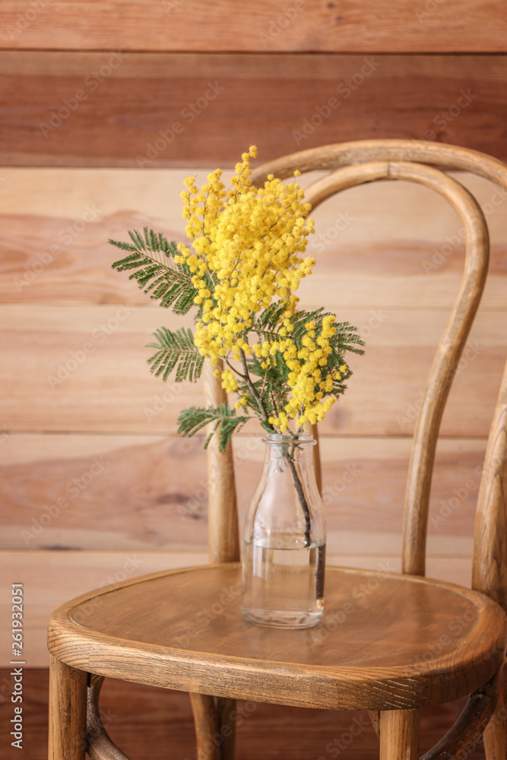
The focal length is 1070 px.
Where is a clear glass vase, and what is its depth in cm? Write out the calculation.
Pixel: (284, 539)
Endpoints: (280, 626), (290, 436)
Span in pixels = √((290 - 280)² + (626 - 436)²) = 190 px
Real span ≈ 17.3 cm
Depth = focal length · real span / span in pixels = 1070 · 17.3 / 190 = 97.4 cm
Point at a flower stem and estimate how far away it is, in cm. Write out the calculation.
Pixel: (289, 454)
Endpoints: (240, 351), (310, 543)
Span in pixels = √((310 - 240)² + (543 - 351)²) = 204 px
Real span ≈ 18.6 cm
Depth = focal length · real span / span in pixels = 1070 · 18.6 / 204 = 97.6 cm
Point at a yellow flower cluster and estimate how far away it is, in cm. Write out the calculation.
Pixel: (243, 253)
Endpoints: (225, 385), (255, 148)
Span in pixels = √((255 - 225)² + (385 - 148)²) = 239 px
Real span ≈ 21.4 cm
Depth = focal length · real span / span in pixels = 1070 · 21.4 / 239 = 95.8 cm
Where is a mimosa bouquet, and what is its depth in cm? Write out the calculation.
Pixel: (244, 305)
Endpoints: (194, 178), (285, 433)
Span in pixels = √((285 - 194)² + (433 - 178)²) = 271 px
Real span ≈ 24.5 cm
Depth = focal length · real span / span in pixels = 1070 · 24.5 / 271 = 96.7 cm
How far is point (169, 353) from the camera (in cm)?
100.2
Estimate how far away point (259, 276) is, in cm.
94.1
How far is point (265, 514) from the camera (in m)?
0.974
